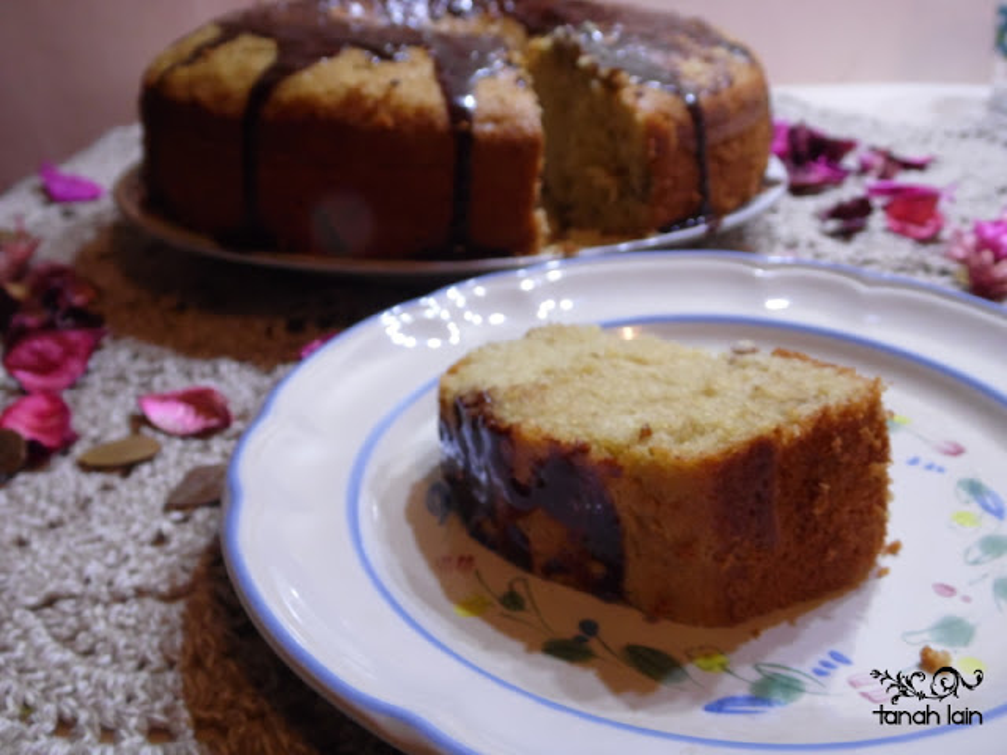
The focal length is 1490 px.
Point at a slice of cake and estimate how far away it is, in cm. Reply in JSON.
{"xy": [669, 471], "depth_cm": 32.9}
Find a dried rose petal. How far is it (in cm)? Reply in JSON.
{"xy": [188, 411], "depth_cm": 46.3}
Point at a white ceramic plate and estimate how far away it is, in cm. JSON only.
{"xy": [416, 269], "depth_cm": 51.7}
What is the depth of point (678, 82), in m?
0.565
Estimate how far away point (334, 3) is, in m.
0.643
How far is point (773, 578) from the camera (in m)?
0.344
